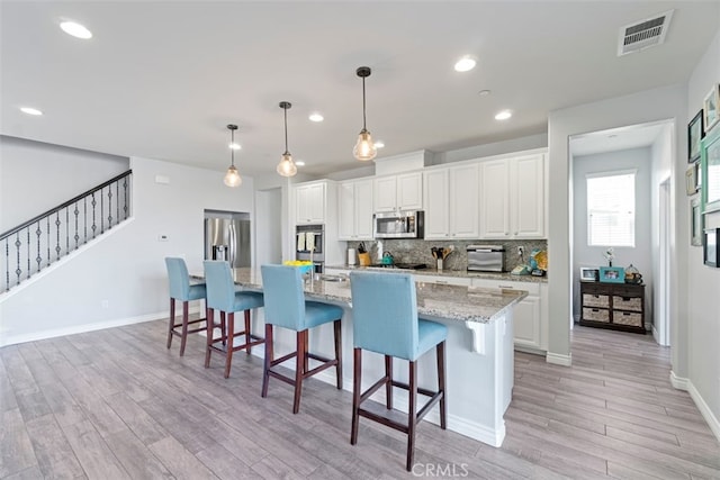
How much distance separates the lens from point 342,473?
1.80 m

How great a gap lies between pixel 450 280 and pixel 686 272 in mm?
2142

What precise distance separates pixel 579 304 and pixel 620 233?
4.04 ft

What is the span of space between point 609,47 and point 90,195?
6.81 meters

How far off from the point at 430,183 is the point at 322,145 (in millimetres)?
1662

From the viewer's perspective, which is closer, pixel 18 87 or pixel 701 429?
pixel 701 429

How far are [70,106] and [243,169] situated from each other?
3.01 m

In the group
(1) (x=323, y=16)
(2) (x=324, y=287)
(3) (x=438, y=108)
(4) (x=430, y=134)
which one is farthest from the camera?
(4) (x=430, y=134)

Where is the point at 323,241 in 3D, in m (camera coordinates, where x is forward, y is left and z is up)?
(5.67, 0.64, -0.02)

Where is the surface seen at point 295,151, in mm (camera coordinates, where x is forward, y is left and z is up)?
(4930, 990, 1360)

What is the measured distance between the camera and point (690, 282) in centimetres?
270

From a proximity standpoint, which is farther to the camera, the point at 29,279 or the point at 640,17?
the point at 29,279

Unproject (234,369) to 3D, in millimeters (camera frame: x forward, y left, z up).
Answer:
(3262, 1270, -1310)

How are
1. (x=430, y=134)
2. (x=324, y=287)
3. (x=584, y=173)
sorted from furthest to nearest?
(x=584, y=173) → (x=430, y=134) → (x=324, y=287)

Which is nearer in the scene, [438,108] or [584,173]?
[438,108]

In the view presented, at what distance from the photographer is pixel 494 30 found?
209 centimetres

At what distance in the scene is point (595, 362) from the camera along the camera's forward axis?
3.41m

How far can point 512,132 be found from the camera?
13.4ft

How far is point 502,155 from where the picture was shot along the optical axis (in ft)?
13.3

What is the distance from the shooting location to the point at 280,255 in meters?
7.30

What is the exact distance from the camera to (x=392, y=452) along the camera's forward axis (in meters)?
1.97

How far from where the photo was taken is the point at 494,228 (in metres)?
4.16

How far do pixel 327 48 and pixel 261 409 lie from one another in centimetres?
273
